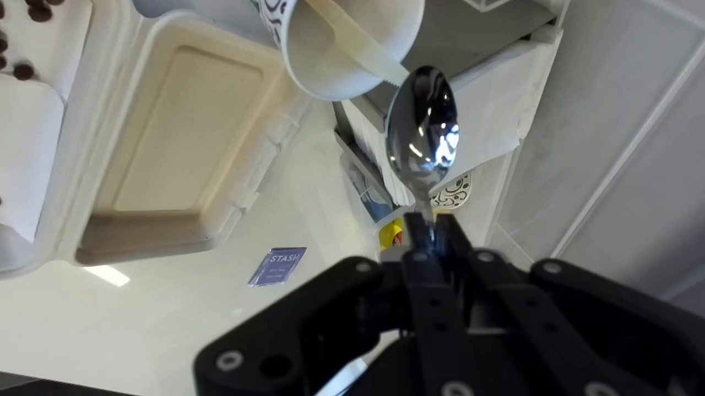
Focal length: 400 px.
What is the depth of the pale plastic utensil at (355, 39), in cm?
24.0
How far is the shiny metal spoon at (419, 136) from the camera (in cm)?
17.8
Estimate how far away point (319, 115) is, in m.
0.41
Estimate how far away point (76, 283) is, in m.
0.40
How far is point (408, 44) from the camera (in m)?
0.24
